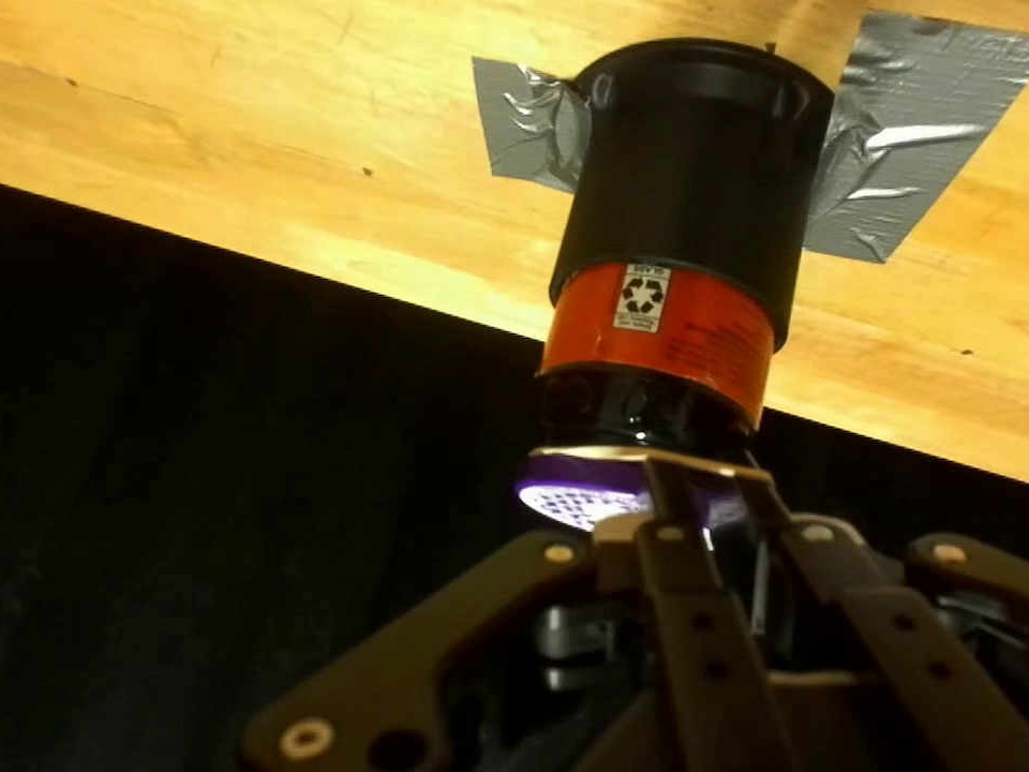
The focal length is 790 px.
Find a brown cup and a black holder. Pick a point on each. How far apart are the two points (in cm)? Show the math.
Brown cup: at (654, 347), depth: about 21.9 cm
Black holder: at (690, 182), depth: about 23.1 cm
Gap across the image: about 5.1 cm
Depth gap = 23.1 - 21.9 = 1.2 cm
Straight-line distance = sqrt(gap across the image^2 + depth gap^2) = sqrt(5.1^2 + 1.2^2) = 5.2 cm
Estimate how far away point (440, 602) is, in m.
0.108
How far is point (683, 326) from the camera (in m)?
0.221
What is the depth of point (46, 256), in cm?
69.1
